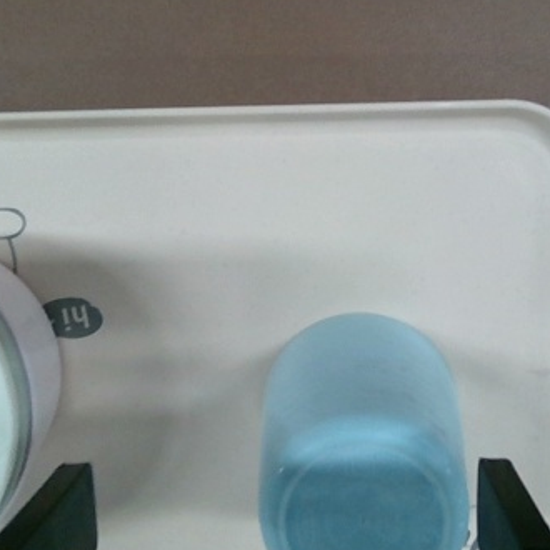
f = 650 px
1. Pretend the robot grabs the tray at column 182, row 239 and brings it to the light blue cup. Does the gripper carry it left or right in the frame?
right
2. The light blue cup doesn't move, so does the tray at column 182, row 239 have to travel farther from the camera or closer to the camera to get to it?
closer
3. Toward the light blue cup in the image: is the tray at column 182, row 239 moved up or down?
down
